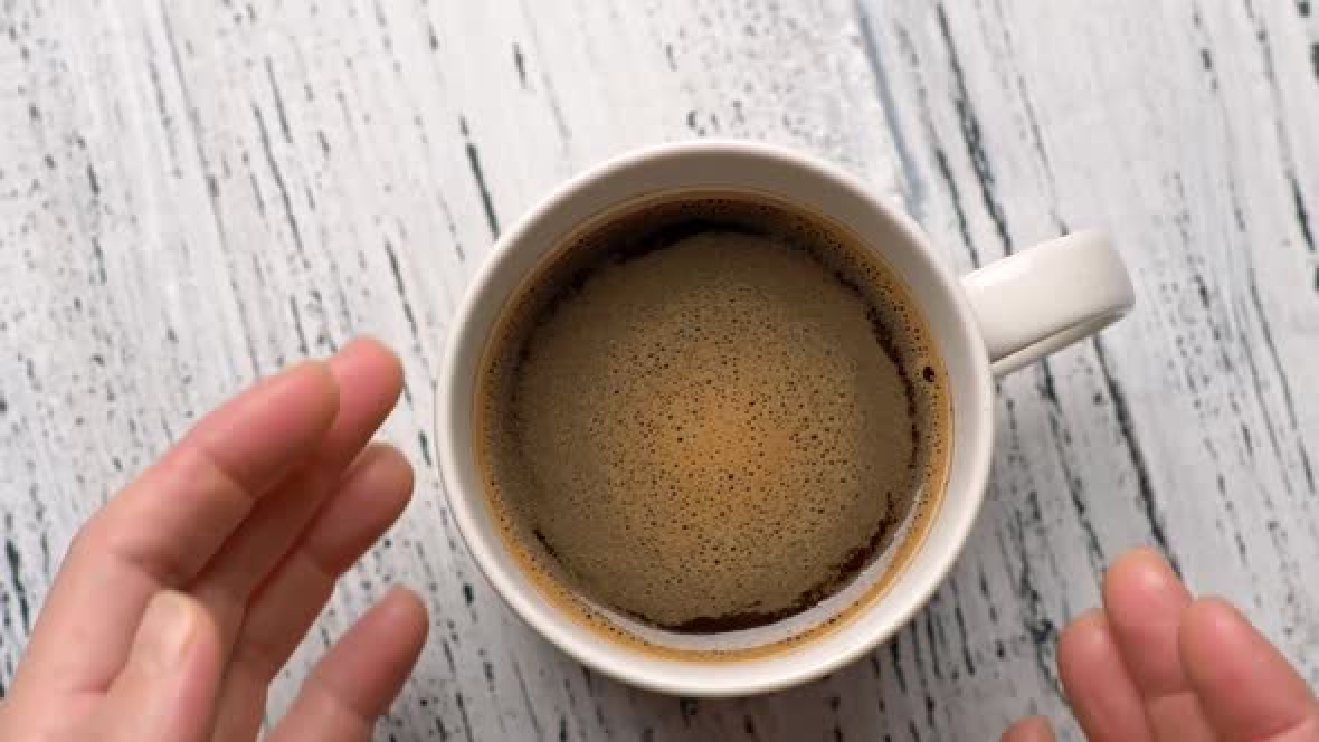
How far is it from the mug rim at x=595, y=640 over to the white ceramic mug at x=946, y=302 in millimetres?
79 mm
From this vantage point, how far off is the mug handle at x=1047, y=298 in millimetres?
330 mm
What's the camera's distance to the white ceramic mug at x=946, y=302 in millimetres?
329 mm
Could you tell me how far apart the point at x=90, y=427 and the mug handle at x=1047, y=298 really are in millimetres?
176 mm
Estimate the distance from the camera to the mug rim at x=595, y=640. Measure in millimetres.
331 mm
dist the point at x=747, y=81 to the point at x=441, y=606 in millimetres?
112 mm
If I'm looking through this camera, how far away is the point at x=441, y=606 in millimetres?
374 mm
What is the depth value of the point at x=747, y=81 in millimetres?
377 mm
